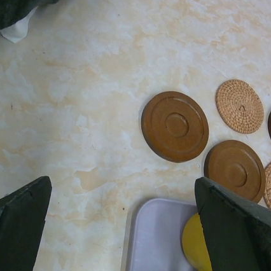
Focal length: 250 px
side offset the yellow mug located at (x=195, y=243): 0.089 m right
the yellow mug located at (x=195, y=243) depth value: 0.303 m
tool tip to the lavender tray located at (x=160, y=253) along axis: 0.026 m
the lavender tray located at (x=160, y=253) L/R: right
